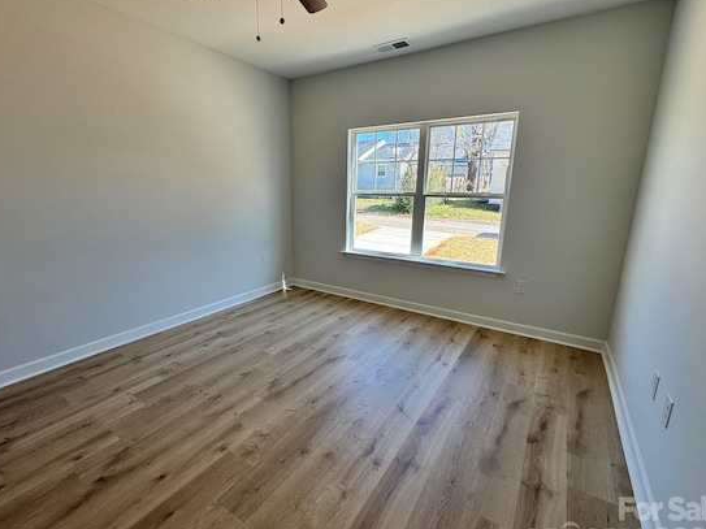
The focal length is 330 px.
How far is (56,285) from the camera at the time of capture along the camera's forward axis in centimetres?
230

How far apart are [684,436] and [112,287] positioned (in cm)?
349

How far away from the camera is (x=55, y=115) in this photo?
2165mm

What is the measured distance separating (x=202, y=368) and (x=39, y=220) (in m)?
1.52

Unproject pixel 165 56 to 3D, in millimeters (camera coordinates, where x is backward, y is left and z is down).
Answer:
(-2728, 1612, -1785)

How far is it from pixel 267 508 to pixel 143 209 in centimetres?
249

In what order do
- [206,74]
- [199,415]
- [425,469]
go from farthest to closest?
[206,74]
[199,415]
[425,469]

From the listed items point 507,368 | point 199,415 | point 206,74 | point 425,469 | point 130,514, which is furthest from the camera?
point 206,74

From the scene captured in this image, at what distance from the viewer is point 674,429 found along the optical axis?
53.0 inches

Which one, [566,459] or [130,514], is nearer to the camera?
[130,514]

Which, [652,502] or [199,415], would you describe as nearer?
[652,502]

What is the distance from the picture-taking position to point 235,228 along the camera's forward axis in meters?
3.63

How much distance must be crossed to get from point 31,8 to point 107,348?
7.94ft

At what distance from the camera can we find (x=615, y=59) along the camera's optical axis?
2488 mm

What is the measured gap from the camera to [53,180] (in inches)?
86.9

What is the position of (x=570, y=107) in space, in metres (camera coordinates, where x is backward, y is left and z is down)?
(-2.68, -1.70, -1.24)

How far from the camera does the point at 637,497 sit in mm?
1526

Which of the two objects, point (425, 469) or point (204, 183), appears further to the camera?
point (204, 183)

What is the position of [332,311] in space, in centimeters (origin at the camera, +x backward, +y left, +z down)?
(-364, 24, 51)

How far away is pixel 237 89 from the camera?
3.38 metres

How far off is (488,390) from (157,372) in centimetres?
235

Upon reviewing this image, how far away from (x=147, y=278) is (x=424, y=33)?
10.6ft

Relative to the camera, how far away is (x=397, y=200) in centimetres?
367
